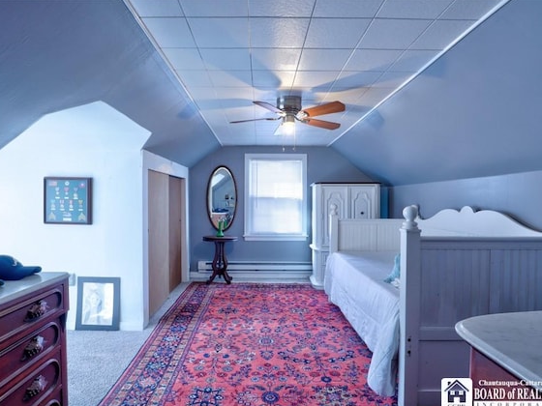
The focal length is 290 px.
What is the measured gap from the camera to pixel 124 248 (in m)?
2.90

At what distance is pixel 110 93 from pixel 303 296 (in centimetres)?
335

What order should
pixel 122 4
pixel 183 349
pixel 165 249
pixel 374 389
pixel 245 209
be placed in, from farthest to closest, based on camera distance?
pixel 245 209, pixel 165 249, pixel 183 349, pixel 374 389, pixel 122 4

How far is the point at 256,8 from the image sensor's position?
4.90 ft

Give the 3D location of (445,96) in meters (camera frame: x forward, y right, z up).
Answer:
(2.21, 1.27, 0.78)

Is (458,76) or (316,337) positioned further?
(316,337)

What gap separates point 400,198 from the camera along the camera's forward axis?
456 centimetres

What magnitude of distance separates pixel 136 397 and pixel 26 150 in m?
2.54

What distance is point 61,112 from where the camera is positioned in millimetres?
2099

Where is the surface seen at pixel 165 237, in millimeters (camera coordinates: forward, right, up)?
(3749, -1391, -450)

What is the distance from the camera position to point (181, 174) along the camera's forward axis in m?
4.41

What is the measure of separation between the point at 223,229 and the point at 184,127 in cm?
215

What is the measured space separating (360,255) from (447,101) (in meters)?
2.04

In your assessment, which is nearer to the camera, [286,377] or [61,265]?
[286,377]

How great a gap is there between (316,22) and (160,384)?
2.59 metres

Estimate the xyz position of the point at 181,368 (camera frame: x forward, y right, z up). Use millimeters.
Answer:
(2284, -715, -1319)

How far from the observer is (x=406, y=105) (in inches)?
106

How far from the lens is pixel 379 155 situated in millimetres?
3998

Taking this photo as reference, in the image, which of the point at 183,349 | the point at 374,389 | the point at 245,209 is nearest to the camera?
the point at 374,389

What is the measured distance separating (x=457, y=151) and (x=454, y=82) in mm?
823

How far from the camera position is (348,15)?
5.17 ft

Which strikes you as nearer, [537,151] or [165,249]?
[537,151]

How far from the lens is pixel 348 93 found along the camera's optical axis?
269 centimetres
